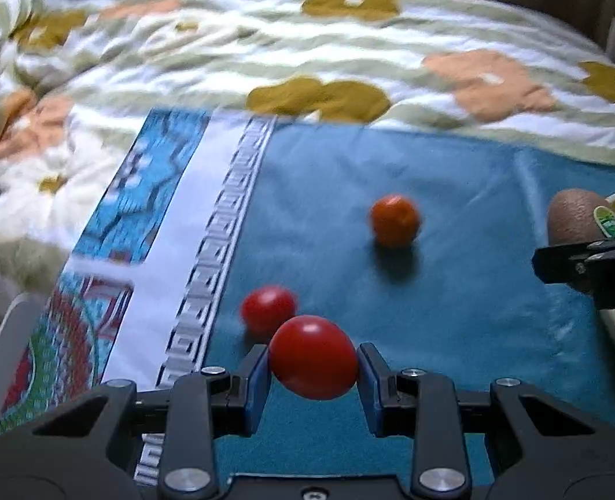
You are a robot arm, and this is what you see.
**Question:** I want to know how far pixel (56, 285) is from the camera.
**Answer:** 11.1 inches

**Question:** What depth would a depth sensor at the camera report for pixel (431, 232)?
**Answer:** 12.3 inches

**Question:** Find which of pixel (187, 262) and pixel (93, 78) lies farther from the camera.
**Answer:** pixel (93, 78)

